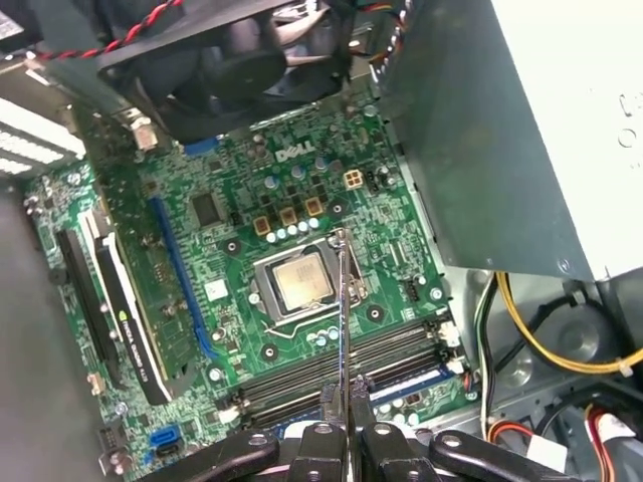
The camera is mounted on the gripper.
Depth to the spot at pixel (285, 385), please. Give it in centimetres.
about 26.2 cm

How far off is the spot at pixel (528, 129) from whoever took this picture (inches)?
about 5.3 in

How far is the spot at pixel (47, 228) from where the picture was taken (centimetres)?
about 26.5 cm

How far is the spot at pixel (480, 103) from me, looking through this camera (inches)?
about 6.3 in

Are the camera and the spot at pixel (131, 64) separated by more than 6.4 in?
no

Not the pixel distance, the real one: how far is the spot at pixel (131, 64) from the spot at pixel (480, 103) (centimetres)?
about 13.0 cm

